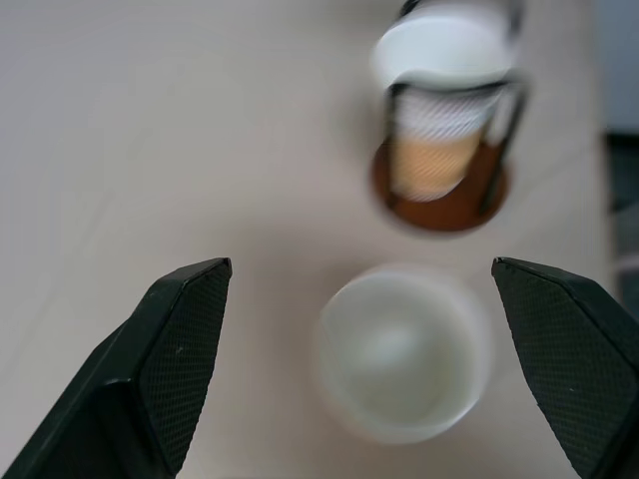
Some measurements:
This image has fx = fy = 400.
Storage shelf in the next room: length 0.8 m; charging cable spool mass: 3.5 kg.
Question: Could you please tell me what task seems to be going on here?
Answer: The gripper seems to be reaching towards the round white object on the table, perhaps to pick it up.

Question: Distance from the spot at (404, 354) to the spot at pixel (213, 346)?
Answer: 0.177 m

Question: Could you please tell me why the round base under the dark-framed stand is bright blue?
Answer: It isn't blue; it's brown.

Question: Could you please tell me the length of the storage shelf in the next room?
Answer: 0.8 m

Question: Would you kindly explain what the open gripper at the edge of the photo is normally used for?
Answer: It is normally used for grasping and holding objects so they can be moved.

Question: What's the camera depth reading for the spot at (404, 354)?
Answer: 0.241 m

